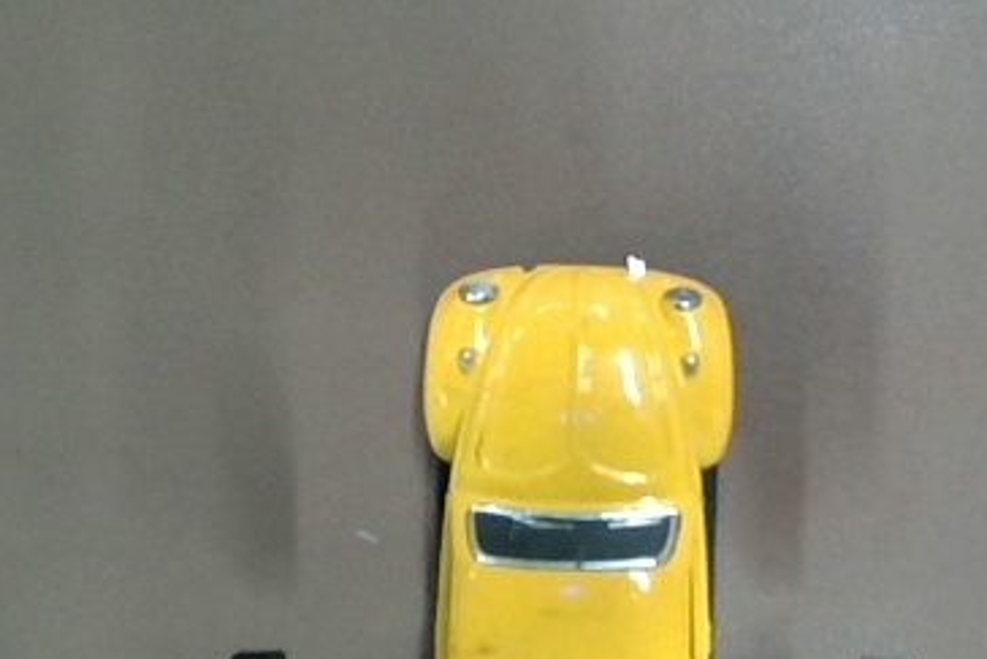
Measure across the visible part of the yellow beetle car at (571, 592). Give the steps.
Real span ~ 3.8 cm
Endpoints: (437, 592), (709, 592)
Span in pixels = 709 - 437 = 272 px
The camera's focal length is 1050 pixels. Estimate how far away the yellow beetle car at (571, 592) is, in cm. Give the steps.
Distance = focal length * real span / span in pixels = 1050 * 3.8 / 272 = 14.7 cm
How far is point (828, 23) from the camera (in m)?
0.18
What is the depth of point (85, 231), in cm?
17.2
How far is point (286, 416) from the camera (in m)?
0.18
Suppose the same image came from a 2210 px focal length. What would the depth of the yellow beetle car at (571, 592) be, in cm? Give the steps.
Distance = focal length * real span / span in pixels = 2210 * 3.8 / 272 = 30.9 cm
